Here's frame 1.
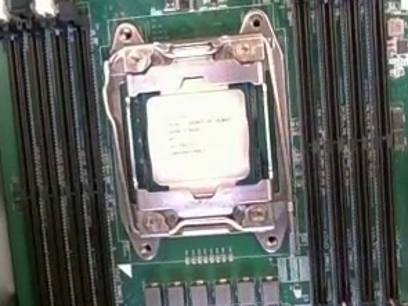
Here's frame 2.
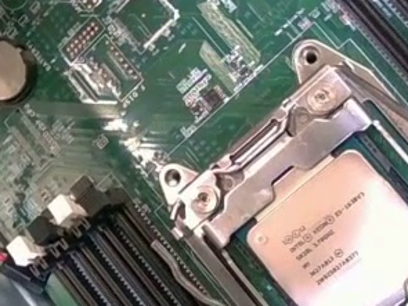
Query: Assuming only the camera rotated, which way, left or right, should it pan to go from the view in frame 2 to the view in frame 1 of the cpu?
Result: right
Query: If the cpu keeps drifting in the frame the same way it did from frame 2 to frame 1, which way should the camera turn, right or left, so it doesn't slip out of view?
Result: left
